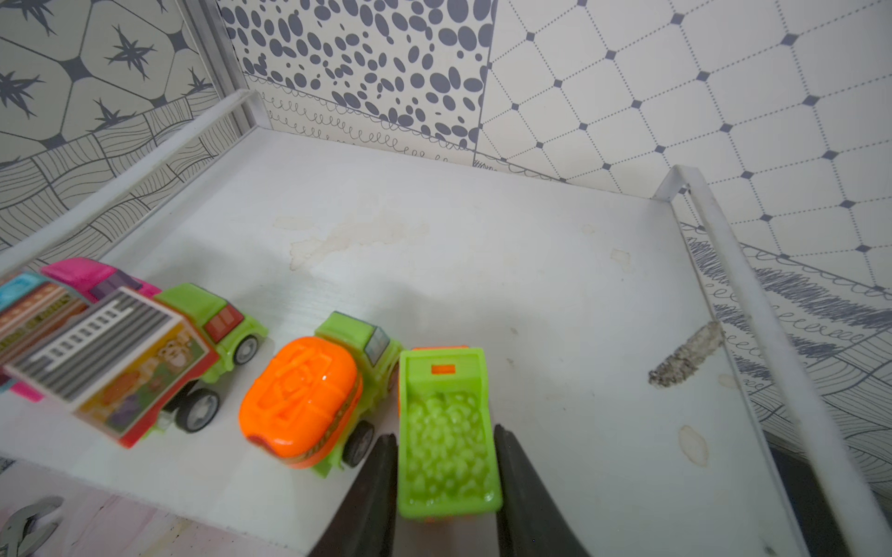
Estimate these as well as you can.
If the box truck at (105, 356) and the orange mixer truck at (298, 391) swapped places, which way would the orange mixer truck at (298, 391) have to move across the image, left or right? Left.
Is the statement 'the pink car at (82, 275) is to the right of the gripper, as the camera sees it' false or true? False.
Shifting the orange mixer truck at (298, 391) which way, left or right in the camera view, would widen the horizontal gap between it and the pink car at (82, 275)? Right.
